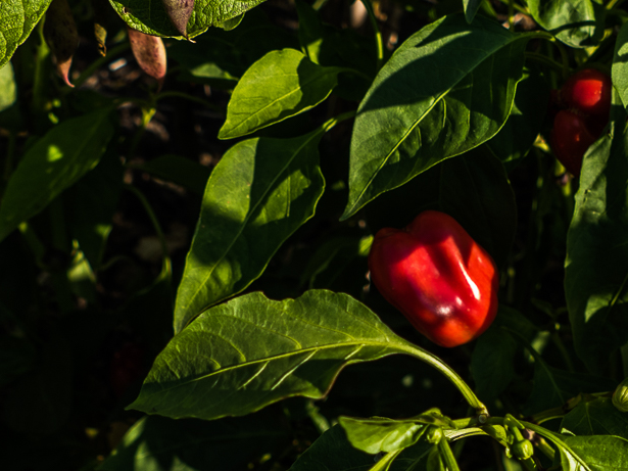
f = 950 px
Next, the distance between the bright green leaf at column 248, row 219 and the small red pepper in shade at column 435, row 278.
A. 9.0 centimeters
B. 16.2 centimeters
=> A
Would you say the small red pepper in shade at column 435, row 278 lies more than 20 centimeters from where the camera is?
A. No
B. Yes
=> B
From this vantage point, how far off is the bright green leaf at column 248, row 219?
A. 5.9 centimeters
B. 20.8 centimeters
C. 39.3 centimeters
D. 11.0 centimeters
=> C
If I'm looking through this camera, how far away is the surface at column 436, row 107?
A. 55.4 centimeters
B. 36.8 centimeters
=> B
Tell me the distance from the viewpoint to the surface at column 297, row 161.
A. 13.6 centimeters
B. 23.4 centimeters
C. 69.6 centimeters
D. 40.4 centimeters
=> D
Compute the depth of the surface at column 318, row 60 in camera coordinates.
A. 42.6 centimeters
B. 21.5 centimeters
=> A
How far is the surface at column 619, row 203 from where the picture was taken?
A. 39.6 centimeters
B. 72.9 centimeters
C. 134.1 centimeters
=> A
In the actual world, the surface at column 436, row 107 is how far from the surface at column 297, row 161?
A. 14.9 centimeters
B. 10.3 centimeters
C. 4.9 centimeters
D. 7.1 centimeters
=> D
